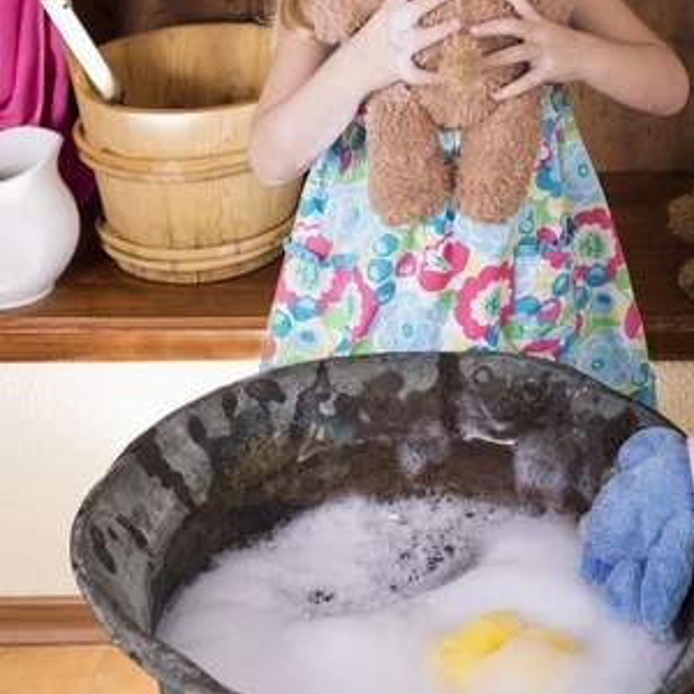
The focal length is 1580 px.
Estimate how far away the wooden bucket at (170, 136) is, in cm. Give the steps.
Opposite edges: (183, 24), (183, 283)
Physical size ≈ 27.2 cm
Size in the image = 283 - 24 = 259 px
Distance = focal length · physical size / size in the image = 1580 · 27.2 / 259 = 165.9 cm
